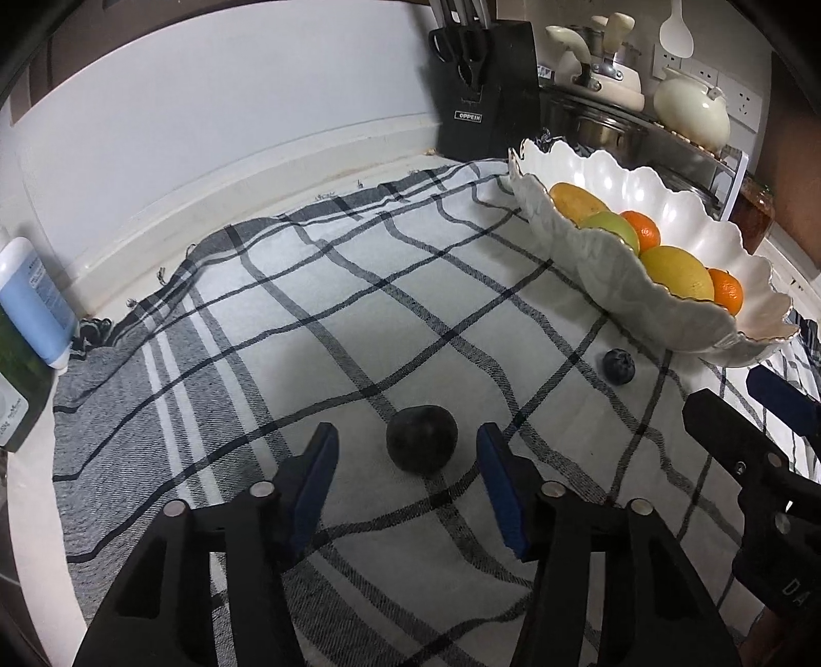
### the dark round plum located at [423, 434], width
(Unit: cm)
3 cm

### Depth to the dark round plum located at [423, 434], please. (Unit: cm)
12 cm

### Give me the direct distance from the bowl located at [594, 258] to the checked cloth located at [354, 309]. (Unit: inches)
5 in

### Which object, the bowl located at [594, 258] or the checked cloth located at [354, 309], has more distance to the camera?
the checked cloth

